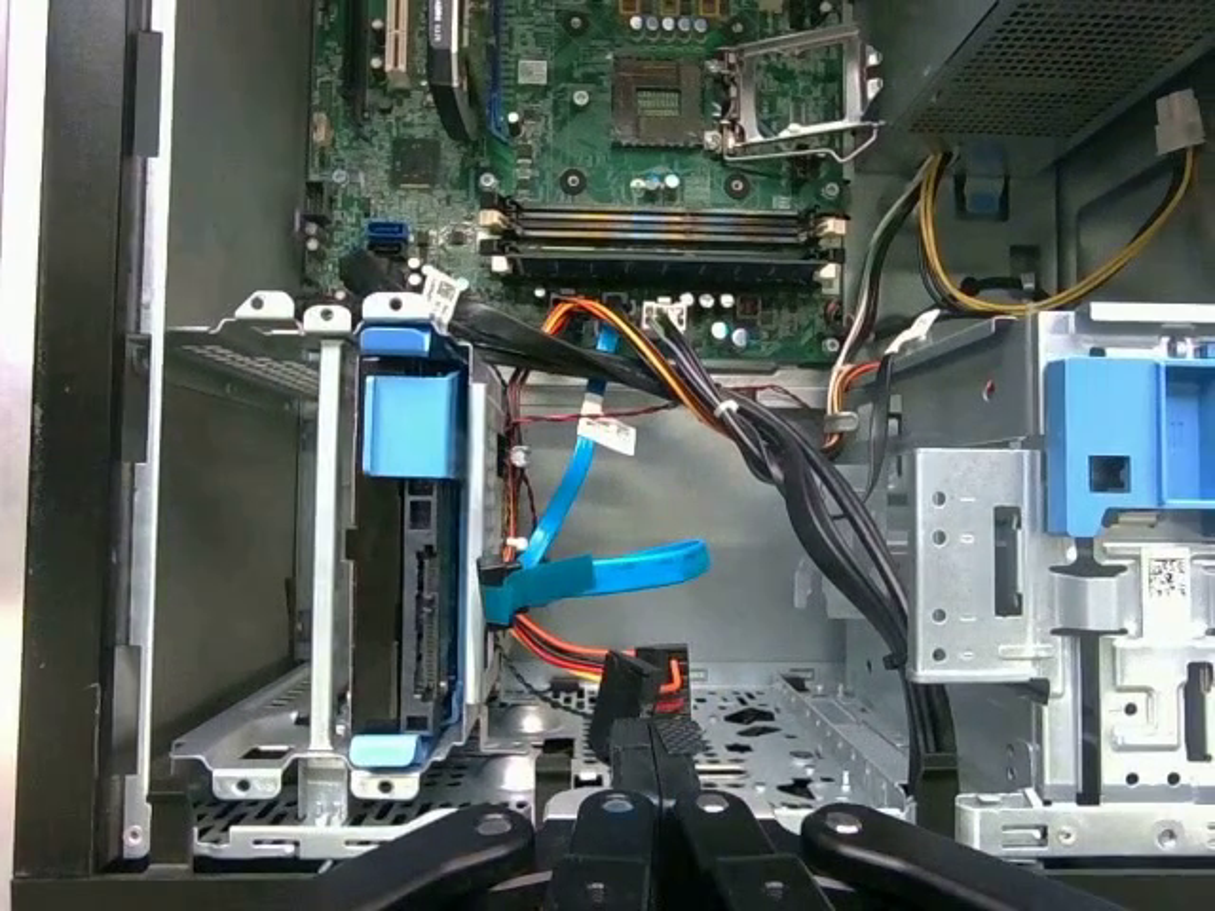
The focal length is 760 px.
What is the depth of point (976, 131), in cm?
31.5
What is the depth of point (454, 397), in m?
0.202
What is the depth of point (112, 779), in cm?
17.8
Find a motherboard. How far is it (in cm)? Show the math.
Pixel: (521, 147)
Edge pixels: (308, 184), (845, 184)
Span in pixels = 845 - 308 = 537 px
True span ≈ 24.1 cm
Depth = focal length * true span / span in pixels = 760 * 24.1 / 537 = 34.1 cm
